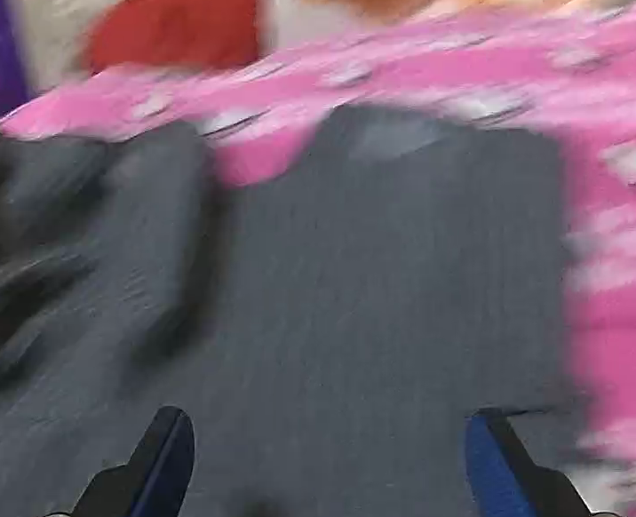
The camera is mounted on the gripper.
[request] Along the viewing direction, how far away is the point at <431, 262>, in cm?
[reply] 24.0 cm
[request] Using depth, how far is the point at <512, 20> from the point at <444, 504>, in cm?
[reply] 52.1 cm
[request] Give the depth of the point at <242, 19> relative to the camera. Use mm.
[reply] 892 mm
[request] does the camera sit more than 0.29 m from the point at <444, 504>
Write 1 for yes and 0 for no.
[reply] 0
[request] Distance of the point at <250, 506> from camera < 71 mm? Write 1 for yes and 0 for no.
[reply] 0
